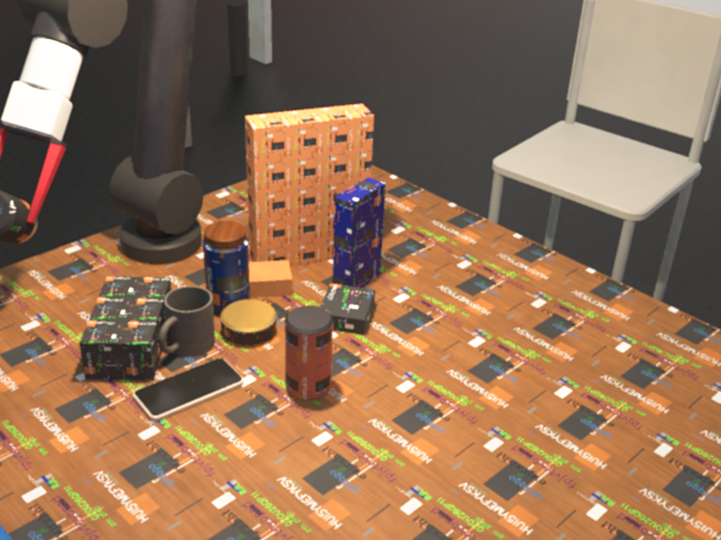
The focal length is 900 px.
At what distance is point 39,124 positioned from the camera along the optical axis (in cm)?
129.7

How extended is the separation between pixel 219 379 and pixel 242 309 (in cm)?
14.2

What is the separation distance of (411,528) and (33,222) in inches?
27.74

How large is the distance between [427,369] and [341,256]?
24.9cm

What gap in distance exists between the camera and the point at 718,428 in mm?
1239

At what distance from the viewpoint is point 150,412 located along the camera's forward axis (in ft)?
3.981

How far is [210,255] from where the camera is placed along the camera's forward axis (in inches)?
53.63

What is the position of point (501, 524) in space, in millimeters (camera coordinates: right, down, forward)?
(170, 308, 1077)

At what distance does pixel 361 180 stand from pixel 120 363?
509 millimetres

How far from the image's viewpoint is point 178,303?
53.25 inches

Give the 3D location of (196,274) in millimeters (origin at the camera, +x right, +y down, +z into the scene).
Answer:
(-278, 7, 1525)

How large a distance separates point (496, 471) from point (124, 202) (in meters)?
0.780

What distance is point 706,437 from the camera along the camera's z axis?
1.221 meters

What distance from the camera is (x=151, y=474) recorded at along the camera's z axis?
3.696ft

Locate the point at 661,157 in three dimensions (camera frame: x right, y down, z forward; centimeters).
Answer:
(82.4, -30.8, 244.3)

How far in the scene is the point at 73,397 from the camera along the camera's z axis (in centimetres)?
124.6

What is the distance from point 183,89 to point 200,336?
1.369 ft

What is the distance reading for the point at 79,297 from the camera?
1453mm
